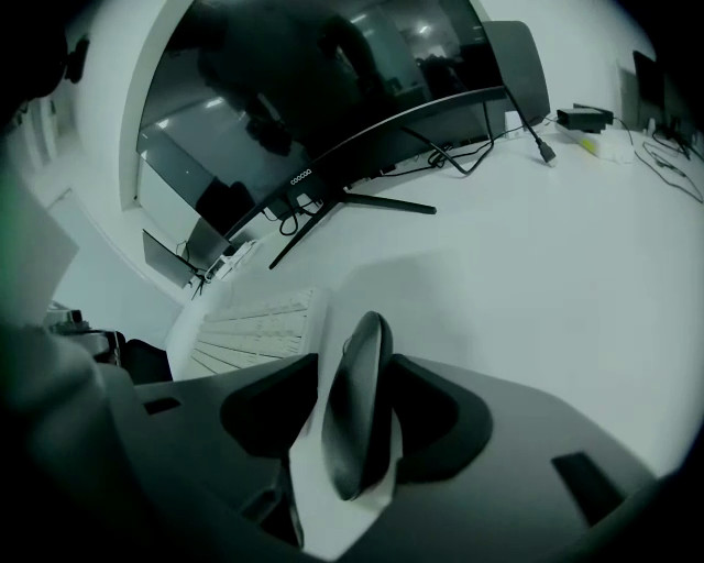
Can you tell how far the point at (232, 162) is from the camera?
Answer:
About 0.214 m
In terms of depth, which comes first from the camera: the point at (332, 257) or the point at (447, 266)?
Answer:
The point at (447, 266)
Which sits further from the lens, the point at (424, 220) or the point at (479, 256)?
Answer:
The point at (424, 220)
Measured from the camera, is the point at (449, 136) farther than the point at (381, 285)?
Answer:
Yes
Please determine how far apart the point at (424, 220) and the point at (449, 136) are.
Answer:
About 0.211 m
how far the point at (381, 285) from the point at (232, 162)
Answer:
About 0.315 m
